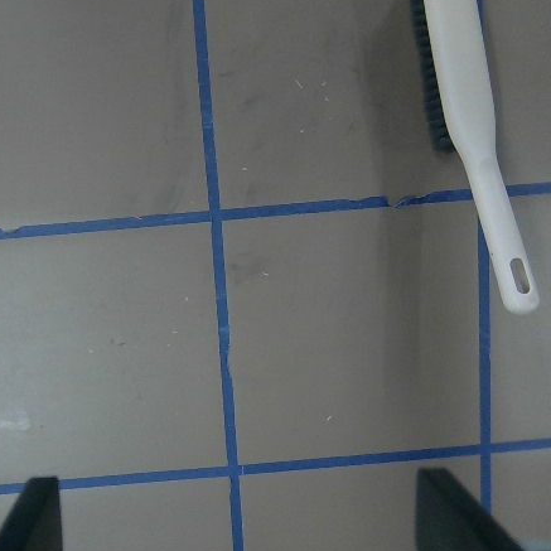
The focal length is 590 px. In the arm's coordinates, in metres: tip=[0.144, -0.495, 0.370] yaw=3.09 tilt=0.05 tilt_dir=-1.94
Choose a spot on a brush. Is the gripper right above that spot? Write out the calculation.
Brush: pixel (458, 97)
Where the gripper would land: (201, 316)
Error right in the image ~ 0.203 m
Error up in the image ~ 0.173 m
Image right, in the arm's axes = (cos(yaw), sin(yaw)) = (cos(3.09), sin(3.09)) = (-0.999, 0.052)
Image up, in the arm's axes = (-sin(yaw), cos(yaw)) = (-0.052, -0.999)
Move = error right * image right + error up * image up = 0.203 * (-0.999, 0.052) + 0.173 * (-0.052, -0.999) = (-0.212, -0.162) m
New position = tip + move = (0.144, -0.495) + (-0.212, -0.162) = (-0.068, -0.657) m
Length of the move = sqrt((-0.212)**2 + (-0.162)**2) = 0.267 m
Lined up (within 0.02 m)? 0.267 >= 0.02, so no
